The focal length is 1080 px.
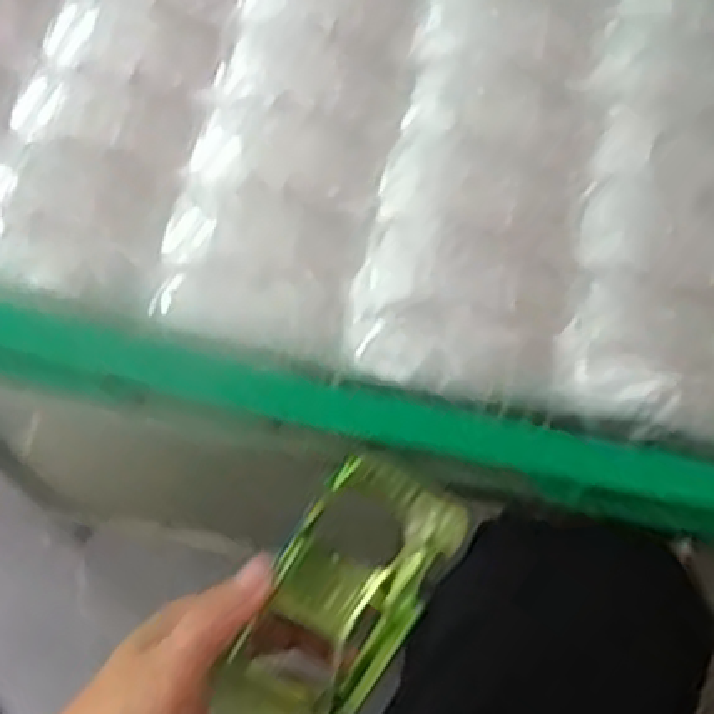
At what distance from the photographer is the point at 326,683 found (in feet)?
1.351

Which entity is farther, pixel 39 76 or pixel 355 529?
pixel 39 76

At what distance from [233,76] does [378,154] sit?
75mm

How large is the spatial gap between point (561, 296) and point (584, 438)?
2.29 inches

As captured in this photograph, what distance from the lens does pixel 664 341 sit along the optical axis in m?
0.430

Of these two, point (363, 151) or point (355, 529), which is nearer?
point (355, 529)

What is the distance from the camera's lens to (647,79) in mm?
485

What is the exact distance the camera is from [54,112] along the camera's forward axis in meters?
0.469

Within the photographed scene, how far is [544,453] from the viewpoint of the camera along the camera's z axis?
43.9cm

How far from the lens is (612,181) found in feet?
1.521

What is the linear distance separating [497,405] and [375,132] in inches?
5.16

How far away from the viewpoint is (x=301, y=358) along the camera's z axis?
17.07 inches

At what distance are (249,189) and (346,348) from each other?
0.080 m

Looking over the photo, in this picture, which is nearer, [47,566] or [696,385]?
[696,385]

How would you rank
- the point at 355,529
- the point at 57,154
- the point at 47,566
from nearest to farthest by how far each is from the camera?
the point at 355,529 → the point at 57,154 → the point at 47,566

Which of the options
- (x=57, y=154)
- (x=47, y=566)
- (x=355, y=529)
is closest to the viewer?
(x=355, y=529)

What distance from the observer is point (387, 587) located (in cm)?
41.5

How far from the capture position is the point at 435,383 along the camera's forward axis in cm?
42.9

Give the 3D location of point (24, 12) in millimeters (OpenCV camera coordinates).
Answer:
(-151, -156, 487)

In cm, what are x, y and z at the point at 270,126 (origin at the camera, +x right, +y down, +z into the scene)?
(-3.8, -9.9, 46.6)

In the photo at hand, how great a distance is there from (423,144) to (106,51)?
0.483ft

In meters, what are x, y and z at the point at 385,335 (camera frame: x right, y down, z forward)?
(0.011, -0.008, 0.429)
